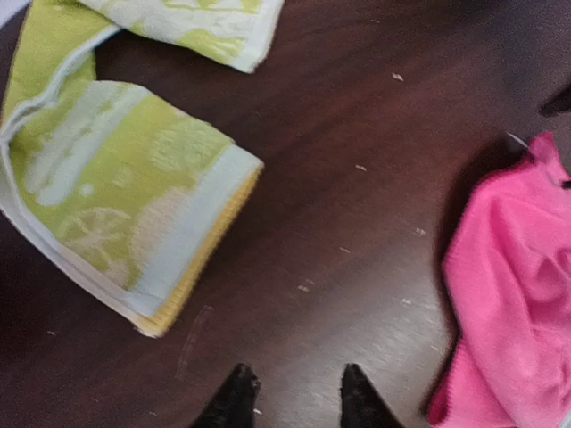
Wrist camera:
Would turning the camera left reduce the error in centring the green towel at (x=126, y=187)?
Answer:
yes
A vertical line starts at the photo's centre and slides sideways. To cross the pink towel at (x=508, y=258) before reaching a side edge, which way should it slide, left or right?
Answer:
right
